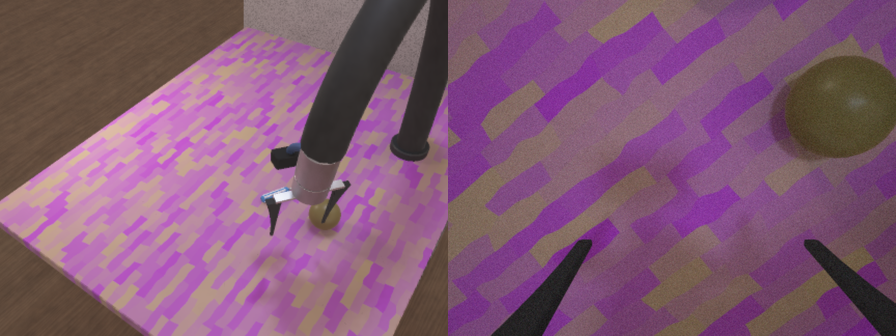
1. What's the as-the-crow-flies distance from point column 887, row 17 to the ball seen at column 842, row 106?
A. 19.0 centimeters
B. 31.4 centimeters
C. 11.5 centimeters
C
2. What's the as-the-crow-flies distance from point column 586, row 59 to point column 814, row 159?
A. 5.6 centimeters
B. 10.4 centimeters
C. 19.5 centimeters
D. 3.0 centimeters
C
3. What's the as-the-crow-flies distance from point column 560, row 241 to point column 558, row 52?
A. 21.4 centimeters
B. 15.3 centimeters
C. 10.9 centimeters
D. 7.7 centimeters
B
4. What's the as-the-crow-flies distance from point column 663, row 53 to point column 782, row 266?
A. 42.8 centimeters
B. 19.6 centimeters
B
